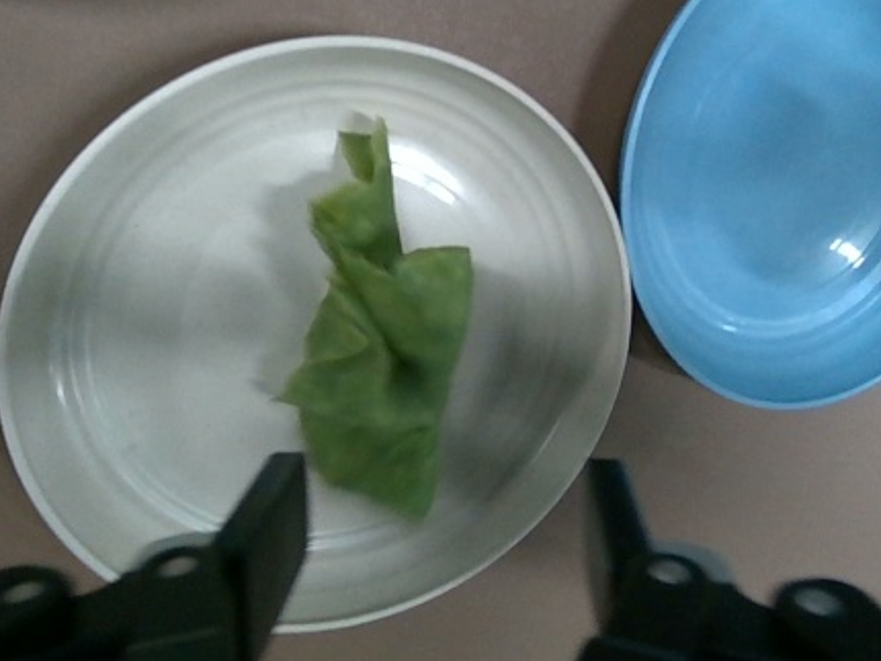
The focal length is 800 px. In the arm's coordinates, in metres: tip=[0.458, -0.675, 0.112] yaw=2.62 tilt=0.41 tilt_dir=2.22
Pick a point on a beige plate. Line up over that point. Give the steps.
Beige plate: at (103, 334)
Where the gripper would land: (346, 343)
Error right in the picture ≈ -0.071 m
Error up in the picture ≈ 0.013 m
Picture right, in the arm's axes = (cos(yaw), sin(yaw)) = (cos(2.62), sin(2.62)) = (-0.867, 0.498)
Picture up, in the arm's axes = (-sin(yaw), cos(yaw)) = (-0.498, -0.867)
Move = error right × picture right + error up × picture up = -0.071 × (-0.867, 0.498) + 0.013 × (-0.498, -0.867) = (0.055, -0.047) m
Target = tip + move = (0.458, -0.675) + (0.055, -0.047) = (0.513, -0.722) m
Distance to move = √(0.055² + (-0.047)²) = 0.072 m
Lined up before the move (within 0.02 m)? 0.072 ≥ 0.02, so no
